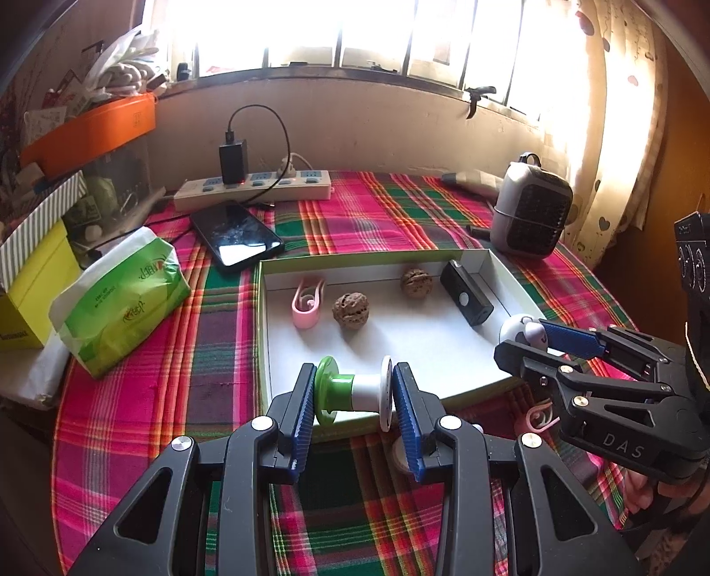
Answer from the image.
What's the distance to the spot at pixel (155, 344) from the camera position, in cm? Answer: roughly 18.9 cm
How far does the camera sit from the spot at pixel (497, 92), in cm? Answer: roughly 45.1 cm
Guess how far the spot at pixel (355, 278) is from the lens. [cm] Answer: roughly 25.9 cm
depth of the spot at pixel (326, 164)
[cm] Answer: roughly 51.4 cm
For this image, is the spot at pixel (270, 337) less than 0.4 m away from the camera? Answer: yes
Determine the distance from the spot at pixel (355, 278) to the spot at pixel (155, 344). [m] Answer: roughly 0.196 m
